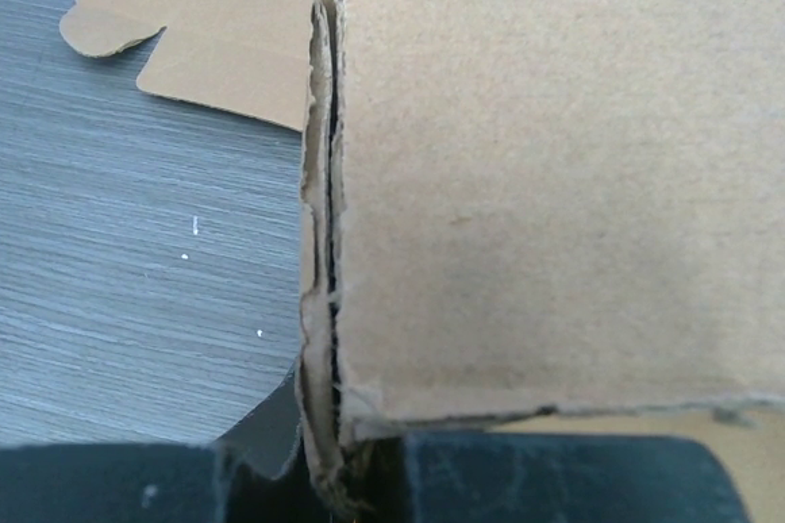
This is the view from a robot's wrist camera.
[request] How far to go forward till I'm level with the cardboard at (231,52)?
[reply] The cardboard at (231,52): 22.3 centimeters.
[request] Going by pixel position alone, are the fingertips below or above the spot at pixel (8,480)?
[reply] In the photo, the fingertips are above the spot at pixel (8,480).
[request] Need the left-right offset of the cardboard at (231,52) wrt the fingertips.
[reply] For the cardboard at (231,52): 6.6 centimeters to the left.
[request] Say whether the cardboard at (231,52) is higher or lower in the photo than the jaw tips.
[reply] The cardboard at (231,52) is higher in the photo.
